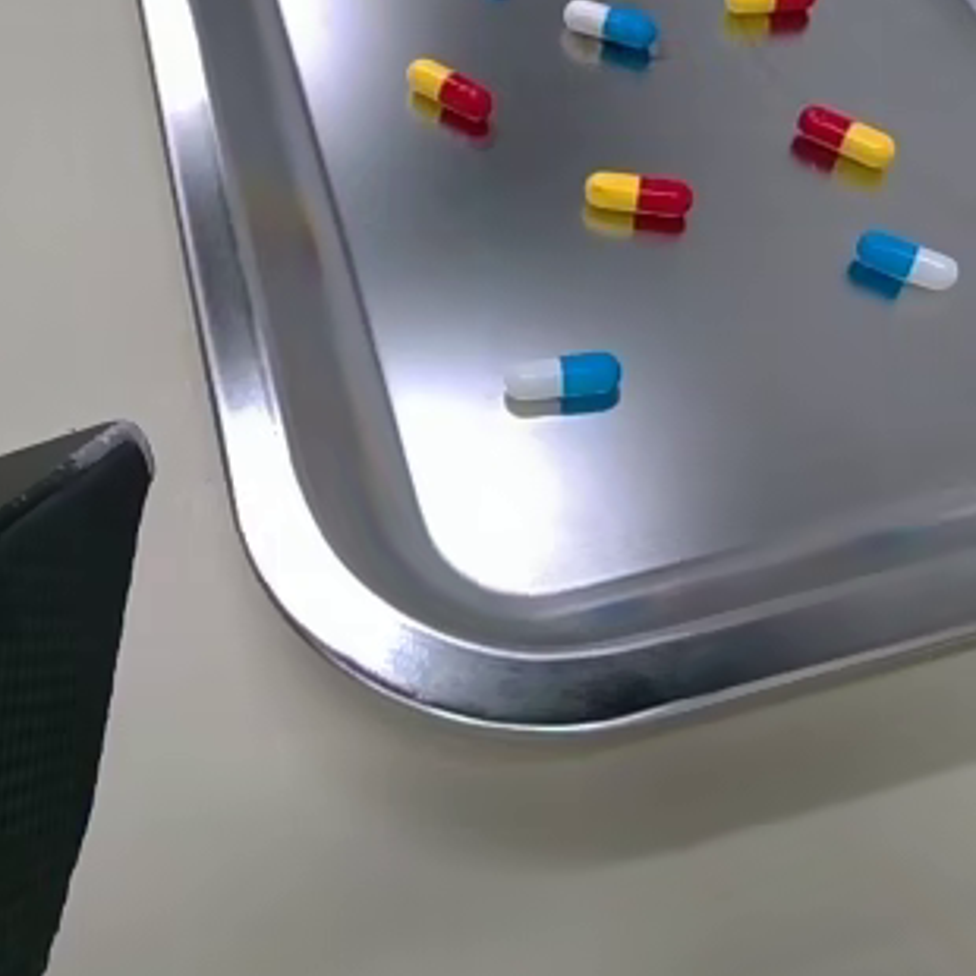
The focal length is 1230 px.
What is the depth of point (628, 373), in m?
0.22
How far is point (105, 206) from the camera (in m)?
0.24
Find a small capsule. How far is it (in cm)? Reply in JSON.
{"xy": [895, 256], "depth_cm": 22.7}
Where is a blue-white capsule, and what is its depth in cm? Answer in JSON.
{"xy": [574, 379], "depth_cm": 21.1}
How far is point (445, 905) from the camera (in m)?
0.17
